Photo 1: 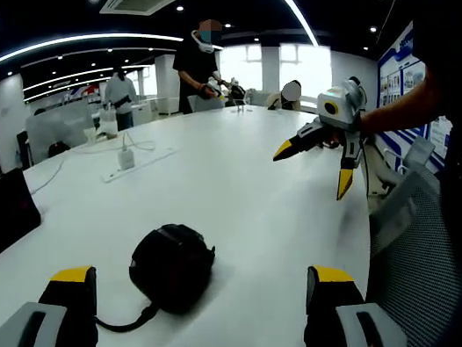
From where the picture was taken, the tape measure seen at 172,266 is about 0.140 metres away.
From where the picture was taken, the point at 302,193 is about 0.395 metres away.
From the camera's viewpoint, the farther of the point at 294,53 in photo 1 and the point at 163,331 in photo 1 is the point at 294,53 in photo 1.
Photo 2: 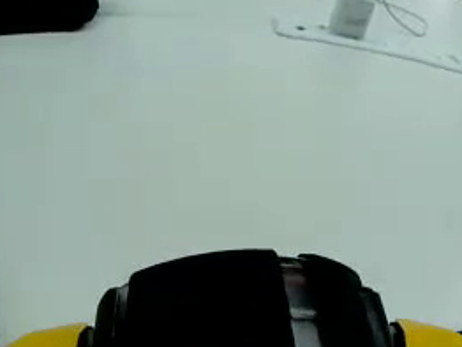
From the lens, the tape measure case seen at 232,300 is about 0.081 metres away.
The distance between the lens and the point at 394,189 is 0.243 metres.
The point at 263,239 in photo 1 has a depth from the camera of 0.274 metres.
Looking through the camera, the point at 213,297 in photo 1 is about 0.185 metres away.
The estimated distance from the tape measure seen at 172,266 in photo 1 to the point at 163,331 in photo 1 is 0.092 metres.
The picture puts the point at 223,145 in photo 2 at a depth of 0.253 metres.
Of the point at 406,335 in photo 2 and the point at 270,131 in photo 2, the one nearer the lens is the point at 406,335 in photo 2.
